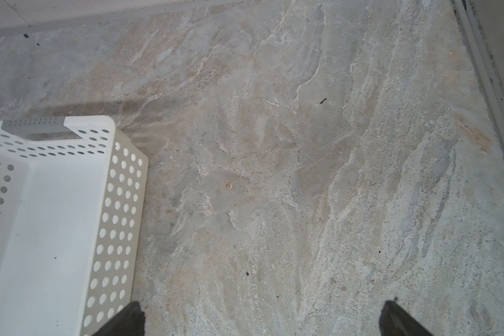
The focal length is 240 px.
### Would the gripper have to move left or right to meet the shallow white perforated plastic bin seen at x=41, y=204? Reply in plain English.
To reach the shallow white perforated plastic bin seen at x=41, y=204, the hand has to go left.

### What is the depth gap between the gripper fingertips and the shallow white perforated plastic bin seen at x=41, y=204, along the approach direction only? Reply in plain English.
Depth-wise, along the approach, the shallow white perforated plastic bin seen at x=41, y=204 lies in front of the fingers by 22.2 centimetres.

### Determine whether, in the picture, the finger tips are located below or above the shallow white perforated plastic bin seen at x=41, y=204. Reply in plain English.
The finger tips appear below the shallow white perforated plastic bin seen at x=41, y=204 in the picture.

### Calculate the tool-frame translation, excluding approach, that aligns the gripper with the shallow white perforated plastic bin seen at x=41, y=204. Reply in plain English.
Aligning the claw with the shallow white perforated plastic bin seen at x=41, y=204 in the end effector's frame takes 31.5 centimetres left and 10.1 centimetres down.

